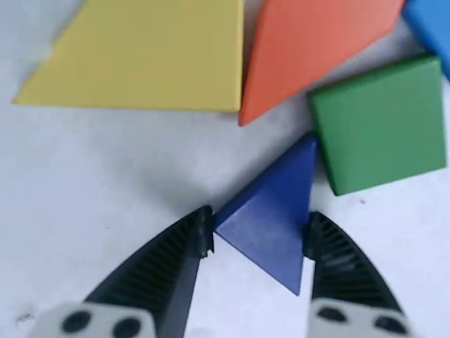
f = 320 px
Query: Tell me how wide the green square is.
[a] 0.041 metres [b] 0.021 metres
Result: [a] 0.041 metres
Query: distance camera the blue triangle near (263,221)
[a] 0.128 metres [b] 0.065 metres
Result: [a] 0.128 metres
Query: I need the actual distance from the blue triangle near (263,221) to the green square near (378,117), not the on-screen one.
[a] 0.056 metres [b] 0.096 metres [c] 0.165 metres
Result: [a] 0.056 metres
